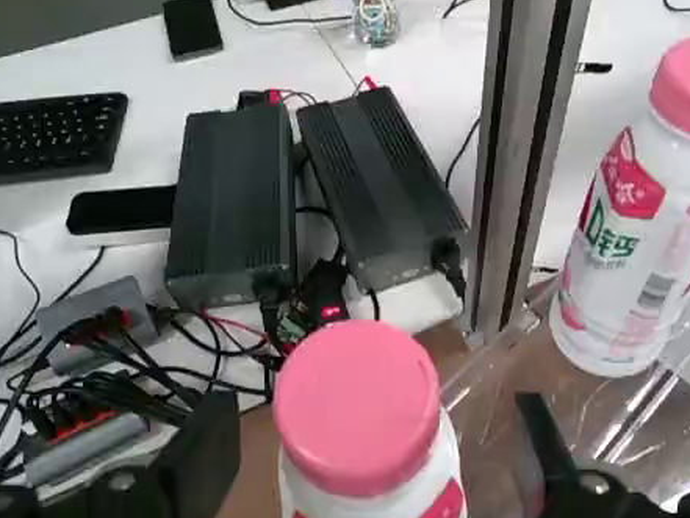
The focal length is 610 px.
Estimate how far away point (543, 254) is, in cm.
65.5
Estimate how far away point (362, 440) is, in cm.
13.5
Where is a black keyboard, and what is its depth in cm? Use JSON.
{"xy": [55, 136], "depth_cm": 77.2}
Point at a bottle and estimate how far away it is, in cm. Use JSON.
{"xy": [667, 179], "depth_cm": 23.6}
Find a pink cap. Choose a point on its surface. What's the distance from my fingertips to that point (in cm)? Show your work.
Where the fingertips would meet: pixel (378, 412), depth ≈ 15.6 cm
Pink cap: pixel (357, 387), depth ≈ 14.2 cm
Forward = object depth - fingertip depth = 14.2 - 15.6 = -1.4 cm
Right of the fingertips ≈ -0.4 cm
Down from the fingertips ≈ -1.0 cm
Distance = sqrt(forward^2 + right^2 + down^2) = sqrt((-1.4)^2 + (-0.4)^2 + (-1.0)^2) = 1.8 cm
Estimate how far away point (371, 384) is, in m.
0.142
